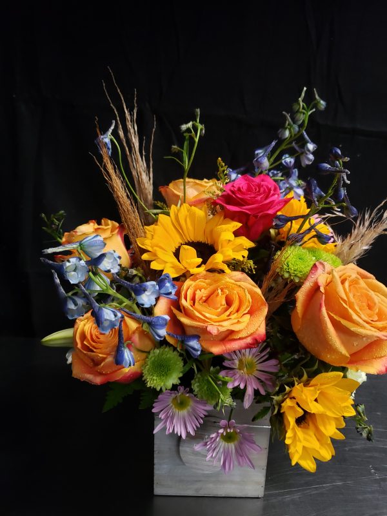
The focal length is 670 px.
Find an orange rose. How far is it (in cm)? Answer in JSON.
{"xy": [217, 311], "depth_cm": 60.6}
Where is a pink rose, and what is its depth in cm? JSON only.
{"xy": [252, 204], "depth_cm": 66.4}
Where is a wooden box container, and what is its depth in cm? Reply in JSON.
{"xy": [204, 473], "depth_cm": 71.3}
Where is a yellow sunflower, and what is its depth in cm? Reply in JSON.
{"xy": [193, 241], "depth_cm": 69.3}
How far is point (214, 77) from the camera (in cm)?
93.6
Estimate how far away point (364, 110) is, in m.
0.959
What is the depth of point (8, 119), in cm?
95.3
